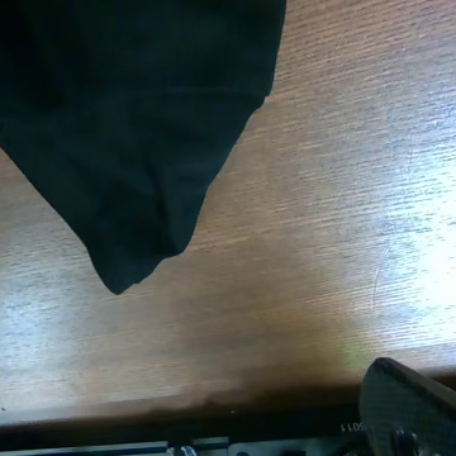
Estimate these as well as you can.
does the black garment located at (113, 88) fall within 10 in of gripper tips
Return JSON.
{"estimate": true}

